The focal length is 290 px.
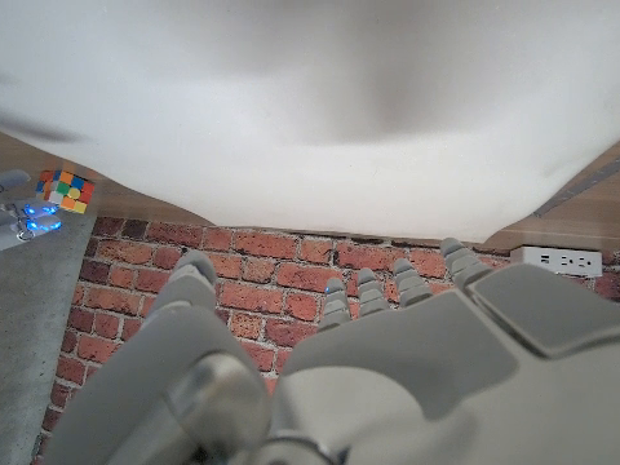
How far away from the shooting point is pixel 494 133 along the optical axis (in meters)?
0.219

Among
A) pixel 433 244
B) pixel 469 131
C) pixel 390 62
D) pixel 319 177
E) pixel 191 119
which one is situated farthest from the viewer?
pixel 433 244

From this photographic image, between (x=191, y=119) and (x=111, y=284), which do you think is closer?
(x=191, y=119)

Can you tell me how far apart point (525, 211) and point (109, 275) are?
107.4 centimetres

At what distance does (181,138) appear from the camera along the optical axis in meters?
0.326

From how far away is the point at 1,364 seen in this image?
86.7 cm

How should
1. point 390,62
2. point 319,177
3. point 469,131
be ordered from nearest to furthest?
point 390,62 < point 469,131 < point 319,177

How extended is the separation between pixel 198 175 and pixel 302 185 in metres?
0.153

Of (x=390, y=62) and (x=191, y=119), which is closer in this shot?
(x=390, y=62)

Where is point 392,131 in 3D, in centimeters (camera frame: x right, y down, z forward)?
(7.0, -7.8, 24.0)

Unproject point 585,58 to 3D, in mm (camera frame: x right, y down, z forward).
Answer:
(149, -86, 148)

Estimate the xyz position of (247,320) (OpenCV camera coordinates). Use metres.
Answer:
(-0.166, 0.220, 0.783)

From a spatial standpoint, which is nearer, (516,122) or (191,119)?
(516,122)

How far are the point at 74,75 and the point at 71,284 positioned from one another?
1030 millimetres

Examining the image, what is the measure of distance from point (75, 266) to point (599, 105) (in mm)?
1319

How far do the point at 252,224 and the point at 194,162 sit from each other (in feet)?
1.075

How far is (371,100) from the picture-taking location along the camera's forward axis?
0.681 ft

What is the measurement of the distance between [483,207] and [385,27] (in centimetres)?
29.5

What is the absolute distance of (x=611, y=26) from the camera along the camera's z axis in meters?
0.130

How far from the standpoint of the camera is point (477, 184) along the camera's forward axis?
30.5 centimetres

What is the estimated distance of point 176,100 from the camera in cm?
25.5

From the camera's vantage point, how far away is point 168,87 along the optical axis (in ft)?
0.791

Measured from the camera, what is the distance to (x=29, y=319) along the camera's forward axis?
92.0 cm
